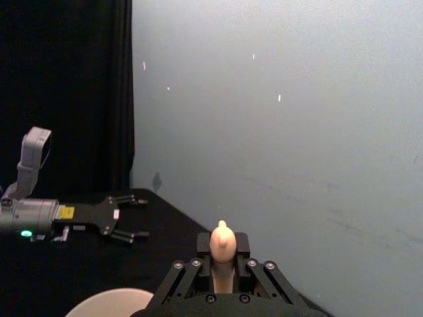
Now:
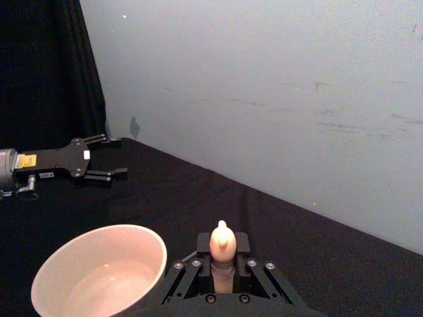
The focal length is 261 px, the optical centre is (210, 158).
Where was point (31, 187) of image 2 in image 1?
[64, 238]
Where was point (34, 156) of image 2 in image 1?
[72, 208]
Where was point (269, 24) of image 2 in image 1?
[293, 126]
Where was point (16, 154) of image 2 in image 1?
[58, 204]
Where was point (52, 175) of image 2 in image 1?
[83, 228]
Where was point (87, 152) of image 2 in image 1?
[117, 211]
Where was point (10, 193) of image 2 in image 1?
[43, 237]
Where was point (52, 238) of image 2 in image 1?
[66, 285]
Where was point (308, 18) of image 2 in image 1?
[326, 129]
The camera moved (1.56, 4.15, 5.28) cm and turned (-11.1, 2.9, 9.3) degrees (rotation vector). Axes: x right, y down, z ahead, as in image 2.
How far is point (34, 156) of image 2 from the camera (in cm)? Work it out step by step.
In image 1: (72, 208)
Lens distortion: small
Without the rotation = (72, 208) rotated by (11.1, -2.9, -9.3) degrees = (65, 180)
Parallax in x = 65 - 34 = 31 px
Pixels from centre = 65 - 210 = -145 px
Depth = (focal length · move right - pixels from centre · move ahead) / parallax = (261 · 1.56 - (-145) · 5.28) / 31 = (407.16 - (-765.6)) / 31 = 1172.76 / 31 = 37.8 cm
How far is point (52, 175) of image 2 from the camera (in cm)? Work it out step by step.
In image 1: (83, 228)
Lens distortion: small
Without the rotation = (83, 228) rotated by (11.1, -2.9, -9.3) degrees = (81, 197)
Parallax in x = 81 - 52 = 29 px
Pixels from centre = 81 - 210 = -129 px
Depth = (focal length · move right - pixels from centre · move ahead) / parallax = (261 · 1.56 - (-129) · 5.28) / 29 = (407.16 - (-681.12)) / 29 = 1088.28 / 29 = 37.5 cm
